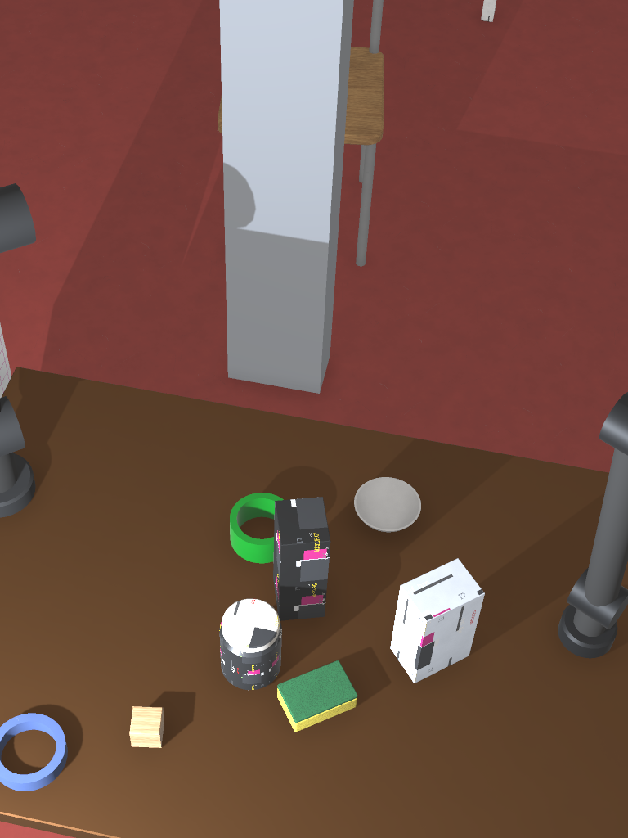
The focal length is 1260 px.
Verify: the spot at (x=232, y=354) has smaller depth from the camera than the spot at (x=276, y=617). True or false?

False.

depth of the spot at (x=611, y=150)

4.05m.

Based on this photo, what's the distance between the jar @ (x=250, y=644) and the block @ (x=146, y=727)?

0.18m.

The bowl @ (x=387, y=504) closer than 1m to the lens? True or false?

False.

Between the block @ (x=146, y=727) and the spot at (x=402, y=431), which is nearer the lens?

The block @ (x=146, y=727).

camera to the spot at (x=369, y=8) longer than camera to the spot at (x=328, y=622)? True or false?

True.

